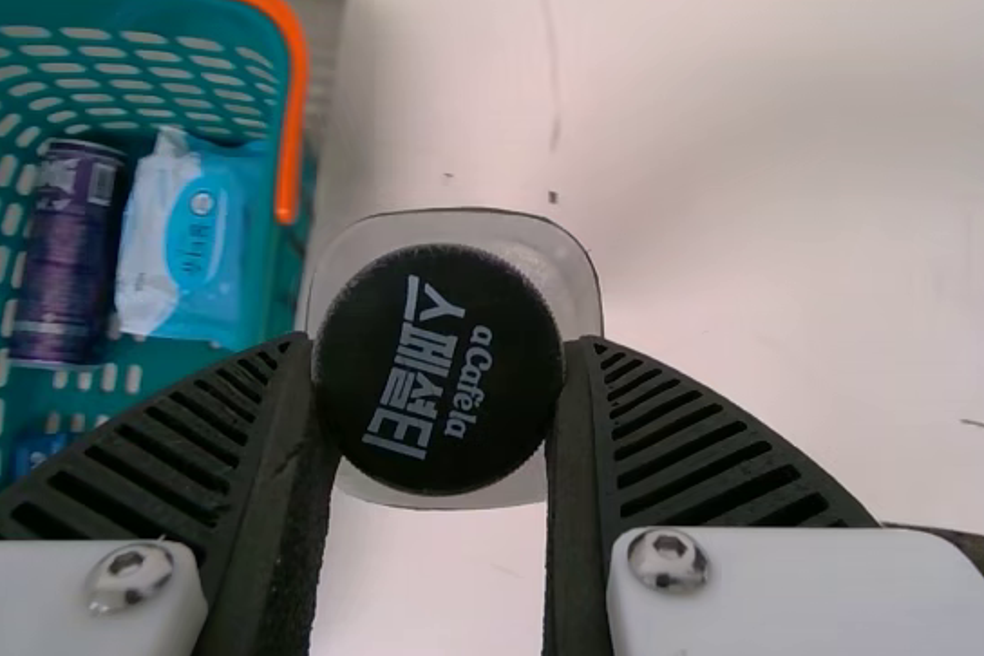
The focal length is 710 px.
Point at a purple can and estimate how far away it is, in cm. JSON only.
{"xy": [66, 288], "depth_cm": 46.0}
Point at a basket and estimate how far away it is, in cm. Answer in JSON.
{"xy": [38, 47], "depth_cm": 41.1}
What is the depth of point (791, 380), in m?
0.370
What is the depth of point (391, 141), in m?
0.387
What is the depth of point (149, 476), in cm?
8.6
